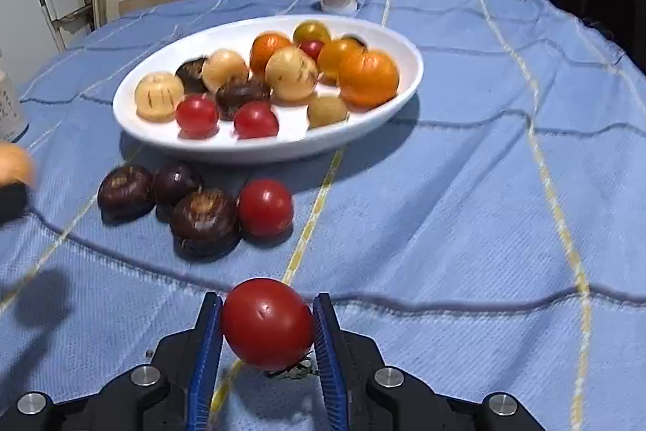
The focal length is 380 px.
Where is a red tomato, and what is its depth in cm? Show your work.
Position in the image: (267, 324)
Opposite edges: (237, 286), (296, 362)
Size in pixels = √((296 - 237)² + (362 - 286)²) = 96 px
Physical size ≈ 3.0 cm
Depth = focal length × physical size / size in pixels = 380 × 3.0 / 96 = 11.9 cm
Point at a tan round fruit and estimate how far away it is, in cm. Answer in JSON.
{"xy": [160, 91], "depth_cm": 28.5}
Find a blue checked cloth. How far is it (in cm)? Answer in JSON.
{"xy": [454, 243], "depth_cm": 18.4}
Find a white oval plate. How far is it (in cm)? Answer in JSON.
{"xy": [295, 141], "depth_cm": 20.9}
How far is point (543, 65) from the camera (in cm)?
29.5
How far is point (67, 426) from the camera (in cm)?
6.2
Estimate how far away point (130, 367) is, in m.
0.16
